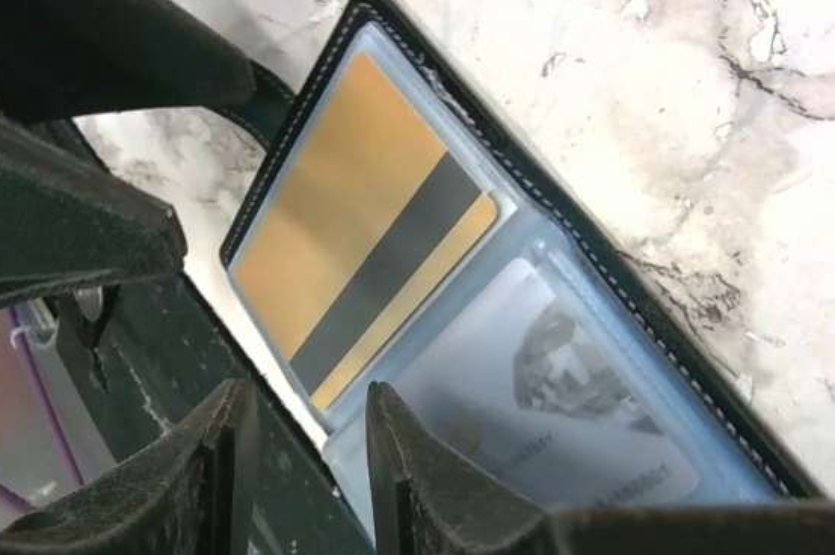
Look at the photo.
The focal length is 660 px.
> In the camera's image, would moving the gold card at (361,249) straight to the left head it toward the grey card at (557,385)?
No.
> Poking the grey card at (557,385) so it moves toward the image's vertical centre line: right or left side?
Right.
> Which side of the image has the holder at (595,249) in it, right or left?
Right.
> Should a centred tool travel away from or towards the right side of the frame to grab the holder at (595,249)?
Towards.
